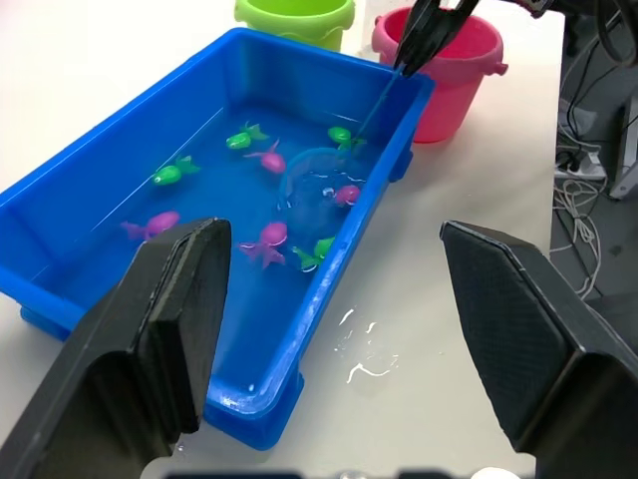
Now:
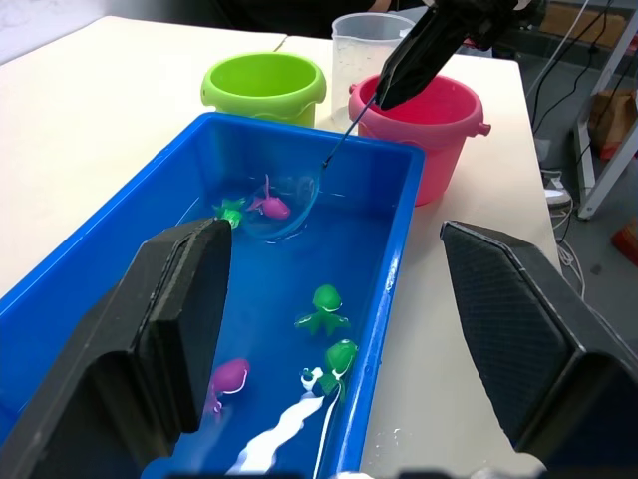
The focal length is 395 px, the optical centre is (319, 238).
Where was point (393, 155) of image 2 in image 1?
[407, 85]
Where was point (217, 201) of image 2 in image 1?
[237, 118]
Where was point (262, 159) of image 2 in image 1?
[284, 78]
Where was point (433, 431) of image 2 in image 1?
[400, 330]
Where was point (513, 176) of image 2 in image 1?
[532, 128]
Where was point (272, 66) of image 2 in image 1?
out of view
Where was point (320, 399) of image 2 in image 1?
hidden
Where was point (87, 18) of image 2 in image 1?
out of view
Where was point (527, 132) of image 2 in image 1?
[558, 87]
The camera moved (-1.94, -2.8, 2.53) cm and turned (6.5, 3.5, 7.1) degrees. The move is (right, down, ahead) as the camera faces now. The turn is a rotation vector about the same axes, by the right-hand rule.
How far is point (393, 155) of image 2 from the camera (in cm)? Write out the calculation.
Match in image 1: (407, 85)
Lens distortion: small
Without the rotation = (407, 85) rotated by (-6.5, -3.5, -7.1) degrees = (363, 128)
Disparity in x = 363 - 393 = -30 px
Pixels from centre = 363 - 319 = 44 px
Depth = (focal length · move right - pixels from centre · move ahead) / disparity = (395 · (-1.94) - 44 · 2.53) / (-30) = (-766.3 - 111.32) / (-30) = -877.62 / (-30) = 29.3 cm
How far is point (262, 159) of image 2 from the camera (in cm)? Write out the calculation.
Match in image 1: (284, 78)
Lens distortion: small
Without the rotation = (284, 78) rotated by (-6.5, -3.5, -7.1) degrees = (245, 134)
Disparity in y = 134 - 159 = -25 px
Pixels from centre = 134 - 238 = -104 px
Depth = (focal length · move down - pixels from centre · move ahead) / disparity = (395 · (-2.8) - (-104) · 2.53) / (-25) = (-1106 - (-263.12)) / (-25) = -842.88 / (-25) = 33.7 cm
